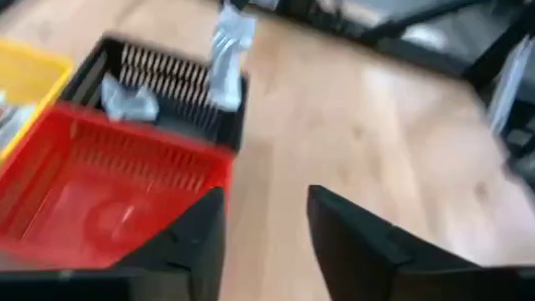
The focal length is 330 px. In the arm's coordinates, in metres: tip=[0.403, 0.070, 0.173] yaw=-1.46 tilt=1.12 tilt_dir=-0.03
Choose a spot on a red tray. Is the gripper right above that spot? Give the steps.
Red tray: pixel (100, 180)
Where the gripper would land: below the picture
Gap right in the picture: about -0.084 m
Gap up in the picture: about 0.108 m
Picture right, in the arm's axes = (cos(yaw), sin(yaw)) = (cos(-1.46), sin(-1.46)) = (0.111, -0.994)
Picture up, in the arm's axes = (-sin(yaw), cos(yaw)) = (0.994, 0.111)
Move = gap right * picture right + gap up * picture up = -0.084 * (0.111, -0.994) + 0.108 * (0.994, 0.111) = (0.098, 0.095) m
New position = tip + move = (0.403, 0.070) + (0.098, 0.095) = (0.501, 0.165) m
Length of the move = sqrt(0.098^2 + 0.095^2) = 0.136 m
Lined up (within 0.02 m)? 0.136 >= 0.02, so no
